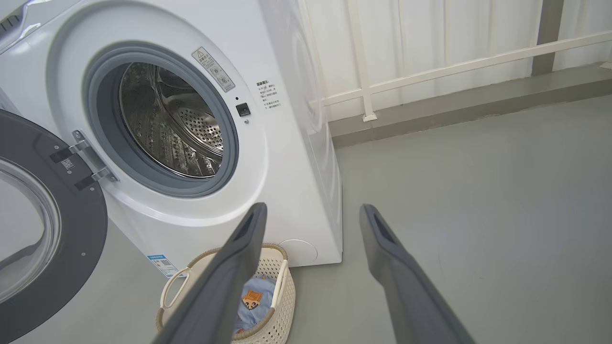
What's the z-distance of the white railing at pixel [431, 74] from the camera? A rough figure will do.
Answer:
Looks like 1044 millimeters.
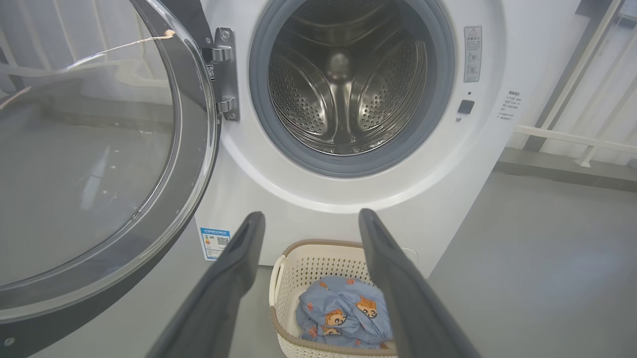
What's the z-distance of the point at [456, 160] from the camera? A rough figure will do.
Answer:
Looks like 438 millimeters.
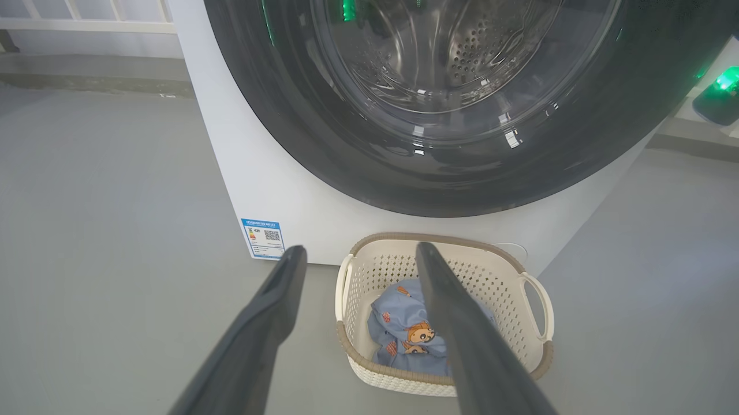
What's the z-distance of the basket at pixel [490, 276] from the camera? A rough figure will do.
Answer:
Looks like 484 millimeters.
